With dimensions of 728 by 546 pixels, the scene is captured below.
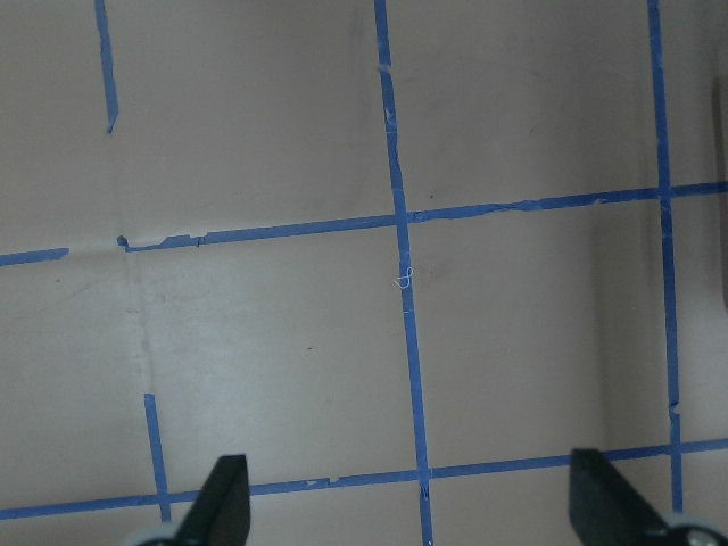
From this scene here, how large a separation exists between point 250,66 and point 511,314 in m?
0.320

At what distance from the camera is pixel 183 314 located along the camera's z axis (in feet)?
1.582

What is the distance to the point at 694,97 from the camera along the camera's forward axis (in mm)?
466

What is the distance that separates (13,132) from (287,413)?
13.84 inches

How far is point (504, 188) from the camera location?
47.3 centimetres

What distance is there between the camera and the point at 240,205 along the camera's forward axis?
47.4 cm

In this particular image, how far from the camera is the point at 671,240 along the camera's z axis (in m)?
0.477

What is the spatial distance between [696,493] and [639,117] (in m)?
0.355

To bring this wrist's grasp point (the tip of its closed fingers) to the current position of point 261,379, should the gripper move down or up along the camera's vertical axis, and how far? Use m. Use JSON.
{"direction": "down", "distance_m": 0.040}

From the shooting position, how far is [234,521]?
0.131 m

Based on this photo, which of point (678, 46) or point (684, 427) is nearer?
point (678, 46)

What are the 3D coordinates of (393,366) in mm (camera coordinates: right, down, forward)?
(25, 86, 487)

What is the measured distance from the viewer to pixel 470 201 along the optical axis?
0.474 meters

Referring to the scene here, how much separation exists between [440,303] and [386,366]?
77 millimetres

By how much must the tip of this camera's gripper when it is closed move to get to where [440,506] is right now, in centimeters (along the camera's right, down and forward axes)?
(5.8, 16.3, 33.9)

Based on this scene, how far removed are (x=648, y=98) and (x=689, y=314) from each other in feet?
0.652

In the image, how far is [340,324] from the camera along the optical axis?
483 mm

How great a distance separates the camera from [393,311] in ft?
1.583

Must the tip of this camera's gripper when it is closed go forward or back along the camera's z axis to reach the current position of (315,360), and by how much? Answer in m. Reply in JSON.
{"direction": "forward", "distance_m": 0.326}

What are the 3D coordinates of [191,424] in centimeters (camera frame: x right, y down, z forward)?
(-16.2, 14.1, 49.1)

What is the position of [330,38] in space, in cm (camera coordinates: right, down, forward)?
(-3.1, -20.5, 46.1)

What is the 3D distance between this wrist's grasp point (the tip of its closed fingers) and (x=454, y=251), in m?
0.334

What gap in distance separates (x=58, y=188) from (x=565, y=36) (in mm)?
468
